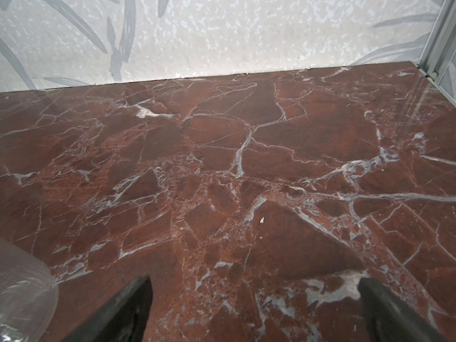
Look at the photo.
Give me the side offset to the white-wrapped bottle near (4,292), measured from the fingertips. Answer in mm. Left 207 mm
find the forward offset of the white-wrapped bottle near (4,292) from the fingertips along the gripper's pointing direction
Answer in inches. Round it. 2 in
